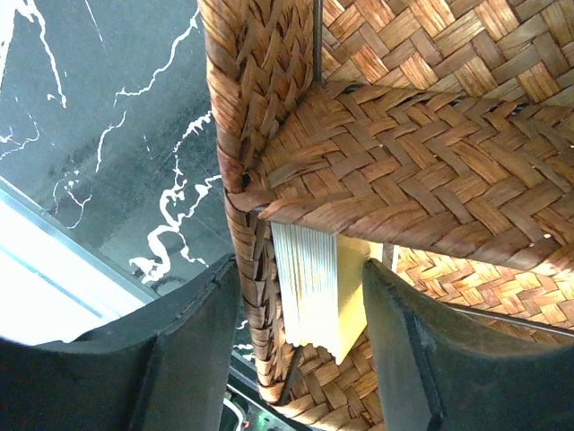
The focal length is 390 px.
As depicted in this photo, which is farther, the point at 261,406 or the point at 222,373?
the point at 261,406

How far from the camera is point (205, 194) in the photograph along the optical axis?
0.205m

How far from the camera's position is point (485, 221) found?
81 millimetres

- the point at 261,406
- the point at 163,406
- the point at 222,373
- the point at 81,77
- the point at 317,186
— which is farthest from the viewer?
the point at 261,406

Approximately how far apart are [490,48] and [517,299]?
117 millimetres

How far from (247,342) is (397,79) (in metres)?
0.223

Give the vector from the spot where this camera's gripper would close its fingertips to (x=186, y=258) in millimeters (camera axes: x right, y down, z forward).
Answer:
(-68, 8, 98)

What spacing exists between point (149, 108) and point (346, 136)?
11.0cm

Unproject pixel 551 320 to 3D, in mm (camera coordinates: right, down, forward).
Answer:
(126, 50, 176)

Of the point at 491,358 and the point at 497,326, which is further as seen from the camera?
the point at 497,326

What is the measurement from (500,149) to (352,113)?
0.044 metres

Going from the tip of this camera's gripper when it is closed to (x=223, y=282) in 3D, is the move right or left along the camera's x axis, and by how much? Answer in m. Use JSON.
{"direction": "left", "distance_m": 0.024}

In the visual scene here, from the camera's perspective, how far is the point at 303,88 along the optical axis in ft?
0.434

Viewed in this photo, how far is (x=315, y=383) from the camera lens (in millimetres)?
163

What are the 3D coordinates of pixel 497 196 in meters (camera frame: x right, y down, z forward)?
(0.050, -0.005, 0.089)

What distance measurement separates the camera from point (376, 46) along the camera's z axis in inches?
5.05

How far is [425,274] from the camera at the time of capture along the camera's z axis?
185 millimetres

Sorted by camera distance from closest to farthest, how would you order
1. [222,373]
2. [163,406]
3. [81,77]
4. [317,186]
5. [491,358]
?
[491,358], [163,406], [317,186], [222,373], [81,77]

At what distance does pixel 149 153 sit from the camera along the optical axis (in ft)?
0.655

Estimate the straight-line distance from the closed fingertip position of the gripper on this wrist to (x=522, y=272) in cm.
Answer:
10.1

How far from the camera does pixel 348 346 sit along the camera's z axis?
0.524 feet

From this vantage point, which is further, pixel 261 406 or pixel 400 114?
pixel 261 406

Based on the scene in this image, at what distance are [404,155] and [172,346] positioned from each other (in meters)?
0.073

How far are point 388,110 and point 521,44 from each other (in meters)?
0.044

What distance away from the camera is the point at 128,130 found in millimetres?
195

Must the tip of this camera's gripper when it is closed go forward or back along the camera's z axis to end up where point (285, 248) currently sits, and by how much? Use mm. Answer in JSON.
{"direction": "back", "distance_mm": 23}

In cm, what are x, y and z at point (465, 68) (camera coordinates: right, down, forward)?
(5.8, -4.8, 12.3)
